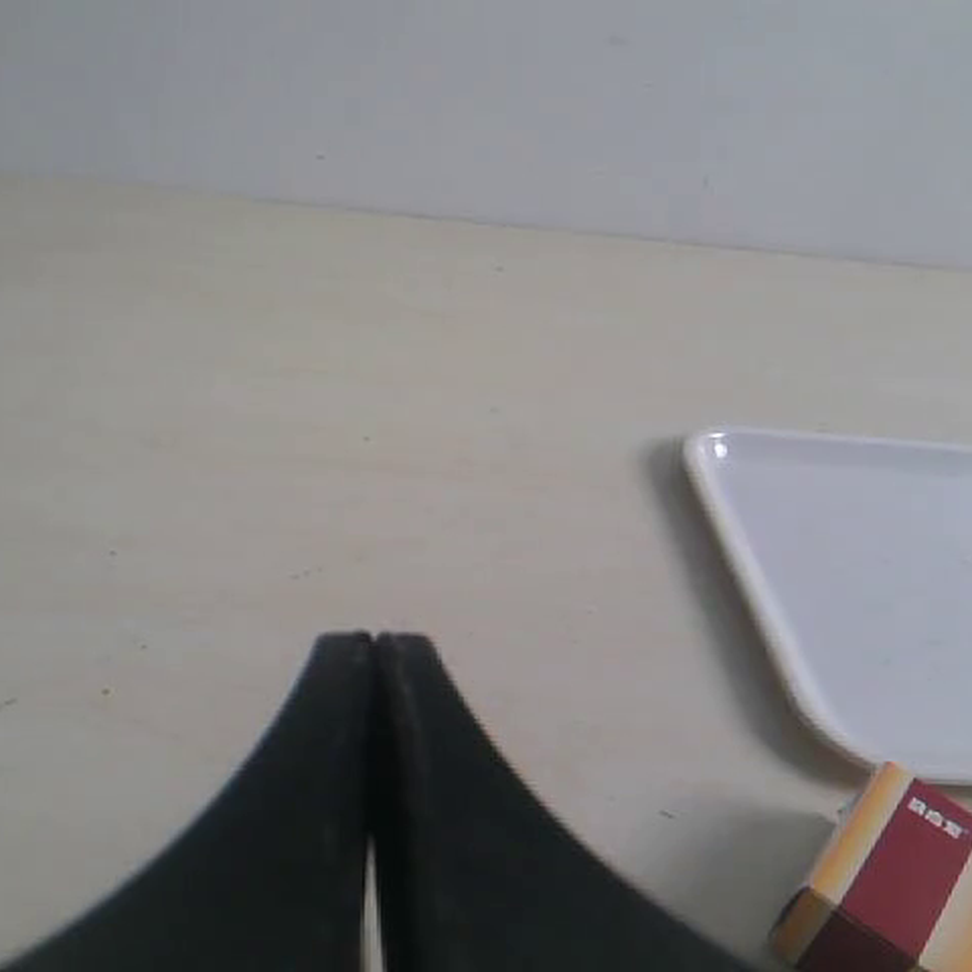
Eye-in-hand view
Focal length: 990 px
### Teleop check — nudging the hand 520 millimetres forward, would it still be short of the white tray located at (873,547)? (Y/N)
N

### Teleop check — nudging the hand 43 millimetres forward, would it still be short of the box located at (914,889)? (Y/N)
Y

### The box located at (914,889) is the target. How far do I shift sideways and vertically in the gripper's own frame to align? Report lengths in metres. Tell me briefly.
Go 0.138 metres to the right and 0.127 metres down.

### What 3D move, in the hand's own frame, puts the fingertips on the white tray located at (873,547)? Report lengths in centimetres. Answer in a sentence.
Shift 21.0 centimetres to the right, 12.0 centimetres down and 28.2 centimetres forward.

